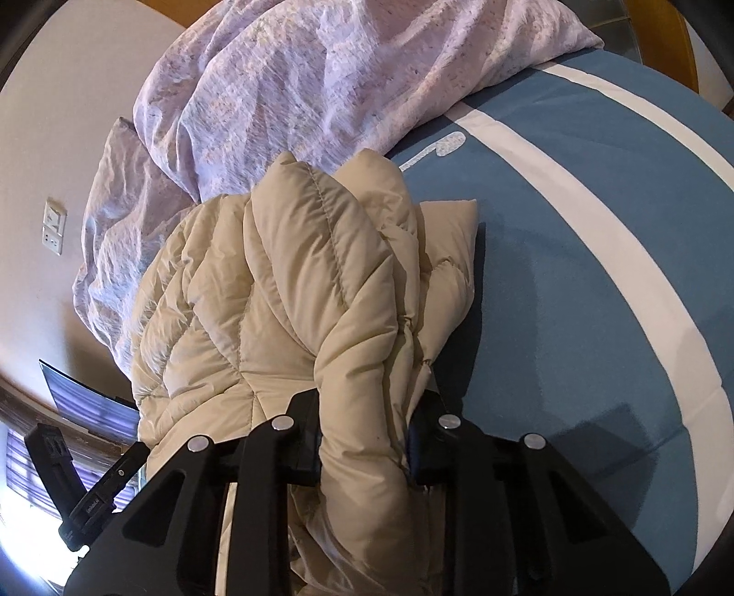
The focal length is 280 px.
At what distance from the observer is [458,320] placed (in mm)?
111

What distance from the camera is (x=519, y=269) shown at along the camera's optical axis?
12.9 cm

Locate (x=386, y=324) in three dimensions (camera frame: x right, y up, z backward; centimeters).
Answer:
(0.6, -0.9, -8.9)

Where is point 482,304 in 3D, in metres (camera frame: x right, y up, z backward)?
(0.059, -0.004, -0.135)

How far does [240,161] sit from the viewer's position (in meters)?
0.274

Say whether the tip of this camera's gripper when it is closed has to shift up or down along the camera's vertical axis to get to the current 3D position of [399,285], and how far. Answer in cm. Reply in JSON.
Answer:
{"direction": "up", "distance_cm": 4.0}

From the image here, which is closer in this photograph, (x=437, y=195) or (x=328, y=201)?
(x=328, y=201)

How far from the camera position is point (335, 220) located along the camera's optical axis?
0.099 m

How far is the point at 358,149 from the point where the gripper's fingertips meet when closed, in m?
0.230

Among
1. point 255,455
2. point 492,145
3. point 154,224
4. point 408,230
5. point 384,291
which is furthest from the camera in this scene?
point 154,224

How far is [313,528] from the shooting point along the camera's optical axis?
0.214 ft

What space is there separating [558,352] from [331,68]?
10.98 inches

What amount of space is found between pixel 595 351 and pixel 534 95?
231 mm

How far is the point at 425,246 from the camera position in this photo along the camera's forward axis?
12.0cm

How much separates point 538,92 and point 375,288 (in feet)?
0.830

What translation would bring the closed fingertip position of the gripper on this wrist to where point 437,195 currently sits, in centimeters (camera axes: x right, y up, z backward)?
(5.1, 11.1, -6.5)

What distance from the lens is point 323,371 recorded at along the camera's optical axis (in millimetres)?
86

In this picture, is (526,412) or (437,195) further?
(437,195)

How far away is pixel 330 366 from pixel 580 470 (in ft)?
0.346

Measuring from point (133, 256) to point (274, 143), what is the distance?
33.6 centimetres

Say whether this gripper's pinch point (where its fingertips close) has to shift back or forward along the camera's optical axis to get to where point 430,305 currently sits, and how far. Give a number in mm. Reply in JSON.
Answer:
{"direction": "back", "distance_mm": 23}

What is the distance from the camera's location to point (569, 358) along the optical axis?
0.311 ft

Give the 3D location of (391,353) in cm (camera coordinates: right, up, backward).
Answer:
(0.8, -1.8, -8.9)

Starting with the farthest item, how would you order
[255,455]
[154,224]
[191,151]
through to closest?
[154,224] → [191,151] → [255,455]

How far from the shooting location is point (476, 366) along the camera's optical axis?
0.402 feet

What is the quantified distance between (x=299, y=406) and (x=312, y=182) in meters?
0.084

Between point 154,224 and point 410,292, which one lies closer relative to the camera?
point 410,292
